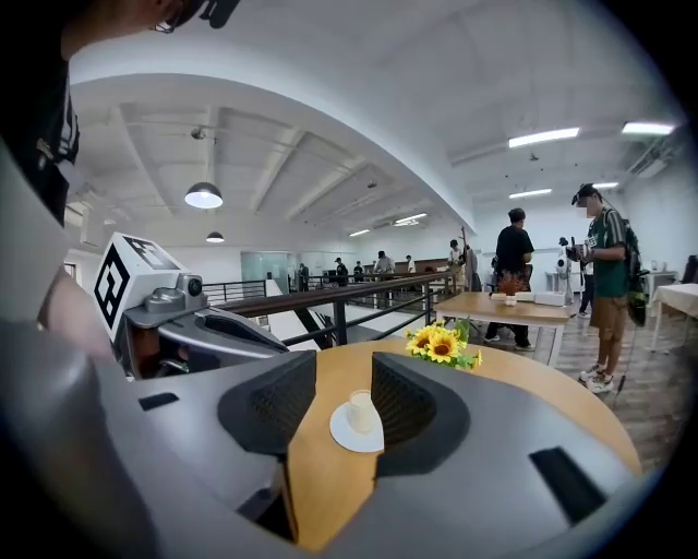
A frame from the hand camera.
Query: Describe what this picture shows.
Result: A gripper reaches over a round wooden table with a small cup on a white saucer and yellow flowers, in a large white room where several people are standing.
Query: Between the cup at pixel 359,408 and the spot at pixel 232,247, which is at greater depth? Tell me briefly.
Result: The spot at pixel 232,247 lies farther out.
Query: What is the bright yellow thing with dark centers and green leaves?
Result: It is a bunch of sunflowers, possibly artificial.
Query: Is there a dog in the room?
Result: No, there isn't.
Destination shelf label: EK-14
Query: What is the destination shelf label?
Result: EK-14
